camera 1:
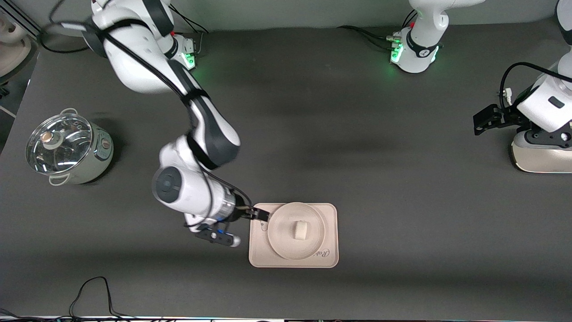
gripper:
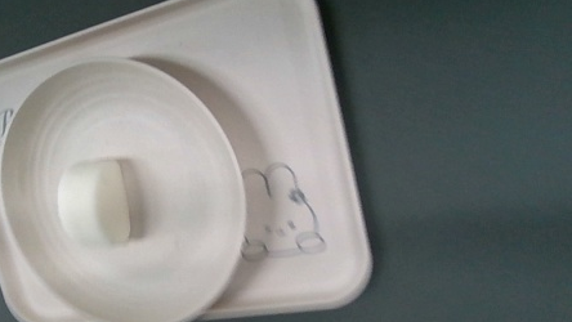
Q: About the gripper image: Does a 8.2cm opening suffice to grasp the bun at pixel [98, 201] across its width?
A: yes
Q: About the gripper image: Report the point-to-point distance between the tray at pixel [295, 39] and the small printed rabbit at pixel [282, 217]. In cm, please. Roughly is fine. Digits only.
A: 11
